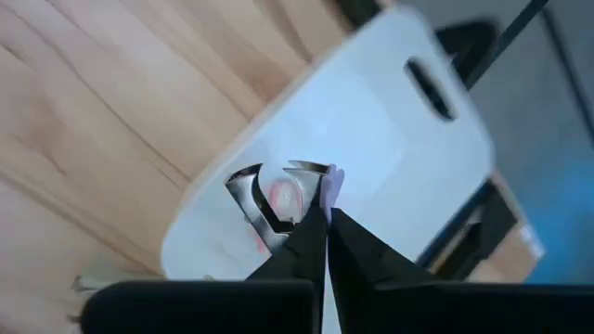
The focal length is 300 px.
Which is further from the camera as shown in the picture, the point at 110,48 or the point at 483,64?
the point at 483,64

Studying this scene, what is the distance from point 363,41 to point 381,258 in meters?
0.170

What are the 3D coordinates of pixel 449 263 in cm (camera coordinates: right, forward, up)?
(15.8, 31.6, -9.8)

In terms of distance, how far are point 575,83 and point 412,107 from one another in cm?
142.5

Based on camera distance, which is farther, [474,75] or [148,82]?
[474,75]

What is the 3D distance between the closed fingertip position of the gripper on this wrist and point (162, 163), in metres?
0.150

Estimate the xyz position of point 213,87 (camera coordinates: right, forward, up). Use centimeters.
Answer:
(-6.0, 21.7, 5.9)

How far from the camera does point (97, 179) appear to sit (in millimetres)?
200

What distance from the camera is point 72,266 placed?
0.203 m

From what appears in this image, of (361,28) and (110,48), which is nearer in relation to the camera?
(110,48)

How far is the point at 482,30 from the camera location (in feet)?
0.863

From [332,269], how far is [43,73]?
205mm

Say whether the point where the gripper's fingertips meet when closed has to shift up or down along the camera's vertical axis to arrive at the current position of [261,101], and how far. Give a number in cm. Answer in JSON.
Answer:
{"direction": "up", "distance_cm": 7.1}

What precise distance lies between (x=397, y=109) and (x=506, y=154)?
1.083m

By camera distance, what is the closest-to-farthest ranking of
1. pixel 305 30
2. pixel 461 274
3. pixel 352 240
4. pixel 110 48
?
pixel 352 240, pixel 110 48, pixel 305 30, pixel 461 274

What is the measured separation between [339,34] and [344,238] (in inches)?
8.29

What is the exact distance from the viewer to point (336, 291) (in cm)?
8.7

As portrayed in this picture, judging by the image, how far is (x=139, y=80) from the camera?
0.654 ft

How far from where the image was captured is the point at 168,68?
0.204 m

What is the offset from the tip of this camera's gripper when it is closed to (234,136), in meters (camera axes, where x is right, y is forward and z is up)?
(-0.059, 0.119, 0.044)

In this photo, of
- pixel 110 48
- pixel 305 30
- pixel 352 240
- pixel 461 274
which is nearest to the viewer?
pixel 352 240

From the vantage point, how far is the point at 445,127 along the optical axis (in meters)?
0.225

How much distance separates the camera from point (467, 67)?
25.3cm

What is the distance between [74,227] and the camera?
0.200m

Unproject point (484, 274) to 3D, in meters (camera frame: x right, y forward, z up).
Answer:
(0.221, 0.357, -0.123)

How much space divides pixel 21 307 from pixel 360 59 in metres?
0.277

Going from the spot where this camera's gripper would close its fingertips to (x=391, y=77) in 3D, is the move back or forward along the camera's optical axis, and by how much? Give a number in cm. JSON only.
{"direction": "forward", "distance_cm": 10.4}
